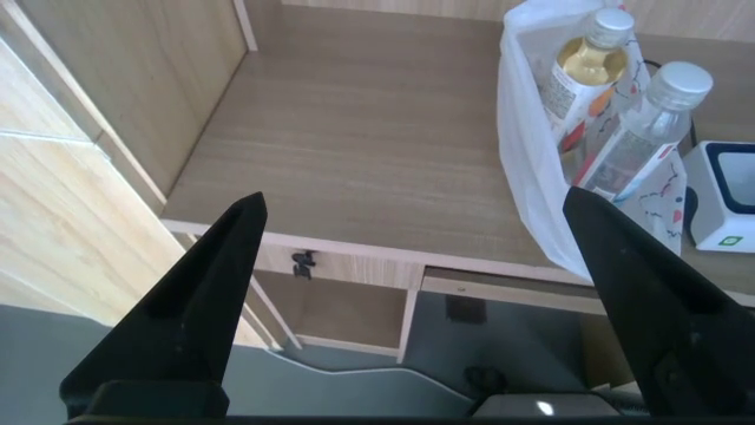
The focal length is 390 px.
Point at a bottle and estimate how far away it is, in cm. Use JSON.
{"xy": [628, 148], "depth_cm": 34.8}
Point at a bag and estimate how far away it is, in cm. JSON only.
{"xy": [544, 23], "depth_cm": 48.1}
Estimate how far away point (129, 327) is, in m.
0.078
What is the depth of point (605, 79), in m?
0.402
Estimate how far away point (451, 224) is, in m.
0.452
